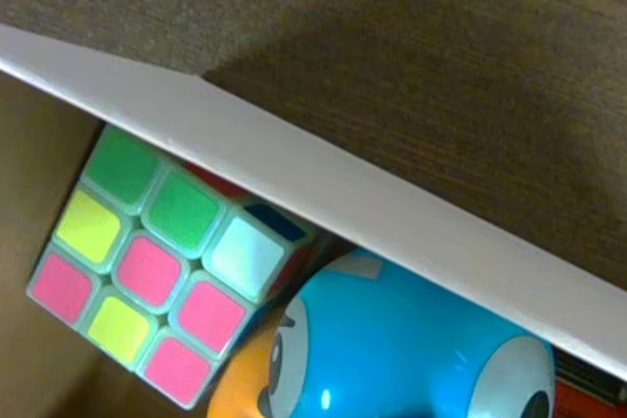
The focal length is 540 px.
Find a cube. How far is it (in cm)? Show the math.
Position in the image: (150, 271)
Edges: (119, 252), (178, 291)
Span in the image = sqrt((178 - 119)**2 + (291 - 252)**2) = 71 px
Physical span ~ 1.9 cm
Depth = focal length * physical span / span in the image = 540 * 1.9 / 71 = 14.5 cm
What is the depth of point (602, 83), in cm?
16.9
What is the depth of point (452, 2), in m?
0.171
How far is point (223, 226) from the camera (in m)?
0.137
